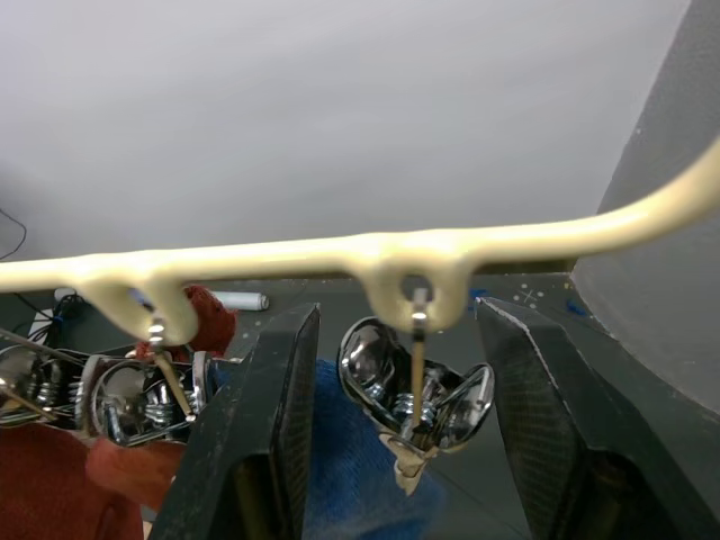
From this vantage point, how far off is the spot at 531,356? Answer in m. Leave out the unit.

0.076

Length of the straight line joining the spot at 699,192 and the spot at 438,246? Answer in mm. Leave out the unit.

47

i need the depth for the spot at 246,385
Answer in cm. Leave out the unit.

7.1

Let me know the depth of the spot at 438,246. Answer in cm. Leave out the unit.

8.2

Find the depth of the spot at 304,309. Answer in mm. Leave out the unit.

88

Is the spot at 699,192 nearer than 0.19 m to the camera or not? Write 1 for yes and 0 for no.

1

